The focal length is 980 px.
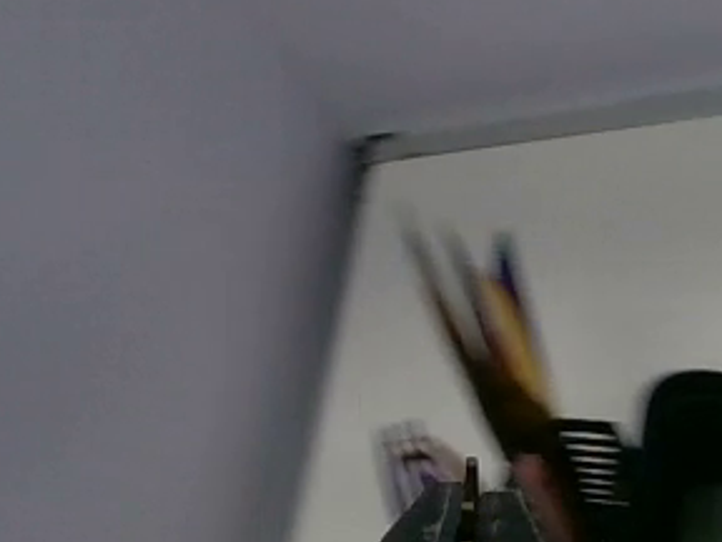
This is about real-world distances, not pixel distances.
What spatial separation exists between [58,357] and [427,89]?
0.324 metres

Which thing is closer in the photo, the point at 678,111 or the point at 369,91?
the point at 678,111

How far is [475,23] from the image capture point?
64.1cm

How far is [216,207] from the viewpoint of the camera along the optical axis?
2.037 feet

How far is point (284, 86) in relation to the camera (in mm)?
704

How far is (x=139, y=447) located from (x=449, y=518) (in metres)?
0.433

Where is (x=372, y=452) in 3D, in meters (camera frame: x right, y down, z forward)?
(0.007, 0.108, 0.582)

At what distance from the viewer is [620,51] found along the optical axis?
0.630 meters

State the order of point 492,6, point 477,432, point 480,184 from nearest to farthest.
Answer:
point 477,432
point 492,6
point 480,184

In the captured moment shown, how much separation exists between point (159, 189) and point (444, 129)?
22.6 cm

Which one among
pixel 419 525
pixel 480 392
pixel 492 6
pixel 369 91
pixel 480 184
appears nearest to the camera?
pixel 419 525

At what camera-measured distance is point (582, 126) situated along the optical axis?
2.153ft

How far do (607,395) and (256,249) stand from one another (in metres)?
0.248

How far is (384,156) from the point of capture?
28.63 inches

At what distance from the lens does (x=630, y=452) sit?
406mm

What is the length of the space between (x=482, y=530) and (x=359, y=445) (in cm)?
47.7

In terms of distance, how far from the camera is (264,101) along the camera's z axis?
68.1cm

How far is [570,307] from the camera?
1.896 ft

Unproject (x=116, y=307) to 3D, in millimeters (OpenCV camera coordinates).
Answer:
(-125, 20, 535)

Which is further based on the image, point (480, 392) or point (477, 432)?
point (477, 432)

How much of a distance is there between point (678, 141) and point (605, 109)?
0.062 m

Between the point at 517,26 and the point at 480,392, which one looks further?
the point at 517,26

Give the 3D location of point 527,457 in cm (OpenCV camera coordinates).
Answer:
(6.8, 7.6, 39.2)
